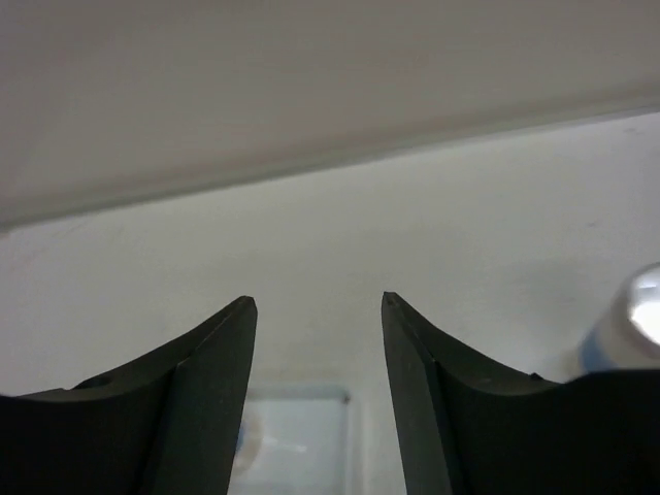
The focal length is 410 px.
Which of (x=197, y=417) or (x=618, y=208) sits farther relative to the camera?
(x=618, y=208)

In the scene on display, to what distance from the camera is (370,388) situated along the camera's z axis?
0.39 meters

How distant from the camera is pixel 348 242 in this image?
481 millimetres

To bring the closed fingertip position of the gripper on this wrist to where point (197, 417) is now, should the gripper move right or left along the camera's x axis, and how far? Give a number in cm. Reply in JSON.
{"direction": "left", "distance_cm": 2.4}

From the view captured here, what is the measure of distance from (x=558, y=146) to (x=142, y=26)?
1.565ft

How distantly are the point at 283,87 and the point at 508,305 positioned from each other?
342 millimetres

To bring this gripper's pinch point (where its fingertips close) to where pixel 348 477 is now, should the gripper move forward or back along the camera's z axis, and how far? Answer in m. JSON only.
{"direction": "forward", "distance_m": 0.202}

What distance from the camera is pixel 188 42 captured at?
0.42 m

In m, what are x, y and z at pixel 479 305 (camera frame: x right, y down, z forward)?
(0.146, 0.054, 0.402)

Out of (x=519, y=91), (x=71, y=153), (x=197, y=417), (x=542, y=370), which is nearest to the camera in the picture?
(x=197, y=417)

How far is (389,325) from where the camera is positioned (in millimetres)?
132

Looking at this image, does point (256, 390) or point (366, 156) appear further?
point (366, 156)

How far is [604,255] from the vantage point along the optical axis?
396 mm

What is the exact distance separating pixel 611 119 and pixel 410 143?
23.7cm

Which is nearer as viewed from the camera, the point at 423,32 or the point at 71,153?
the point at 423,32

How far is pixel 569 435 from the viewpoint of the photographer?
0.04 metres

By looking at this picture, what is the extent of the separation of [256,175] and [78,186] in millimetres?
296

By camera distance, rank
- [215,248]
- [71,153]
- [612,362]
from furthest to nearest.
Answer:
1. [71,153]
2. [215,248]
3. [612,362]

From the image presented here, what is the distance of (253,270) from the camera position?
1.623ft

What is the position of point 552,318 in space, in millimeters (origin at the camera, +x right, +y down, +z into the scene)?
(207, 63, 378)

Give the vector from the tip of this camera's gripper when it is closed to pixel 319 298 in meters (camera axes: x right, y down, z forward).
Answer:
(-0.009, 0.033, 0.303)

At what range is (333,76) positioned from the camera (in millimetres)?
454

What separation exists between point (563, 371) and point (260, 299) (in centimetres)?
31.3

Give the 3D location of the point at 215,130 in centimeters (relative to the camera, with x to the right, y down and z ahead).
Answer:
(-15.2, -15.7, 52.7)

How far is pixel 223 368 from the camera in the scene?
0.10 meters

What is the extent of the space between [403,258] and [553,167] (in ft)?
0.67

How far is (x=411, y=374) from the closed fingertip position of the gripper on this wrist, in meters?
0.06
